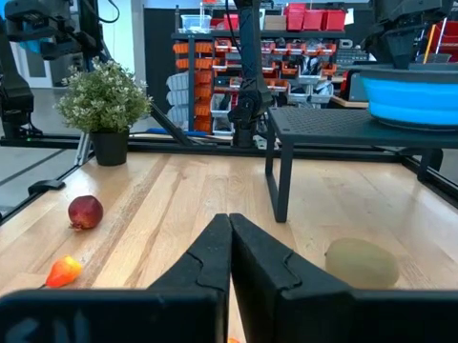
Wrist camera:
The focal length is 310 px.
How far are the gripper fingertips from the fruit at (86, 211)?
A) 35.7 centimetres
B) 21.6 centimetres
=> A) 35.7 centimetres
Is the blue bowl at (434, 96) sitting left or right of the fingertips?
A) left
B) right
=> B) right
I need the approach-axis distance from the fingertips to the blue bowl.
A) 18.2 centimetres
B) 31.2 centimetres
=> B) 31.2 centimetres
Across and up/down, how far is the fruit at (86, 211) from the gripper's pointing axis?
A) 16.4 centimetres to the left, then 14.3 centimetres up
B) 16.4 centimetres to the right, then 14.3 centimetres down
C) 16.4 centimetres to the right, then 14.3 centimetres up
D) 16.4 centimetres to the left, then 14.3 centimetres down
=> D) 16.4 centimetres to the left, then 14.3 centimetres down
